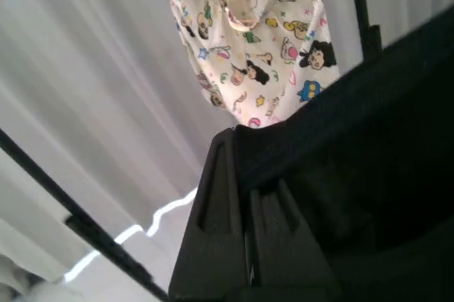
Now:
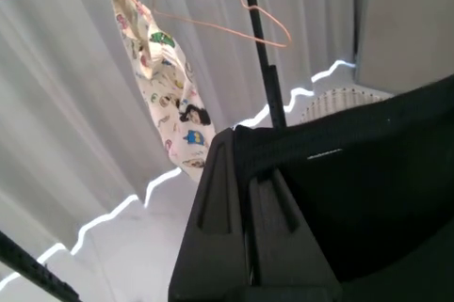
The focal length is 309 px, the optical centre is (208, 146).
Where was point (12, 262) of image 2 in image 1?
[90, 237]
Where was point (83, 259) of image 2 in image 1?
[159, 241]
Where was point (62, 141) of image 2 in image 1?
[140, 125]
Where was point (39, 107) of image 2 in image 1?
[118, 91]
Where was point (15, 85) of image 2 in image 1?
[98, 69]
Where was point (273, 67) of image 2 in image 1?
[375, 29]
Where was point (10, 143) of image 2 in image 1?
[94, 126]
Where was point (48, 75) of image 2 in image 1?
[127, 59]
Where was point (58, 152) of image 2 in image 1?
[136, 136]
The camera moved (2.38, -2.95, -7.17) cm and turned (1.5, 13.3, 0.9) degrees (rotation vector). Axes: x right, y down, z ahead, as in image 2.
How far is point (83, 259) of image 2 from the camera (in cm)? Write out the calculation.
Same point in image 1: (159, 241)
Lens distortion: small
Corrected for the turn = (159, 241) rotated by (-1.5, -13.3, -0.9) degrees = (82, 258)
Parallax in x = 82 - 83 = -1 px, too small to triangulate
Depth: about 144.7 cm
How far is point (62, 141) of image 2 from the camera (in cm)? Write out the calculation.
Same point in image 1: (140, 125)
Lens distortion: small
Corrected for the turn = (140, 125) rotated by (-1.5, -13.3, -0.9) degrees = (59, 133)
Parallax in y = 133 - 141 = -8 px, too small to triangulate
Depth: about 132.0 cm
